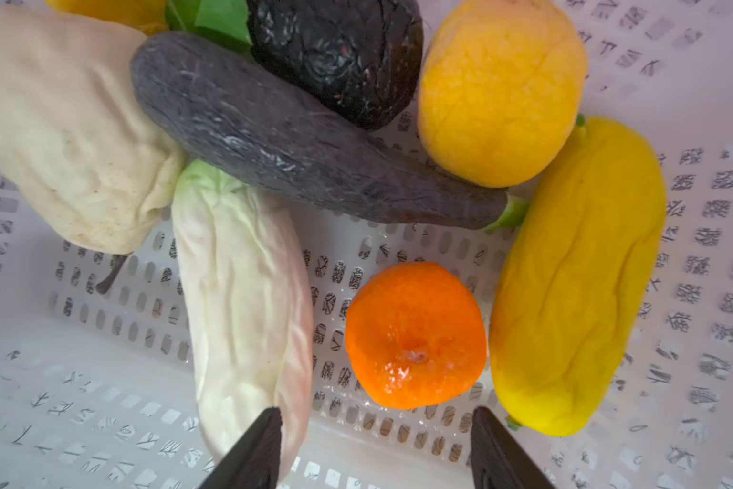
[request] Give your best guess for how wide the orange fruit at pixel x=414, y=321 is.
[reply] 5.5 centimeters
[request] What's the depth of the white basket at pixel x=64, y=448 in this frame?
[reply] 13.0 centimeters
[request] Which of the two, the food at pixel x=507, y=58 or the orange fruit at pixel x=414, y=321, is further from the camera?
[reply] The orange fruit
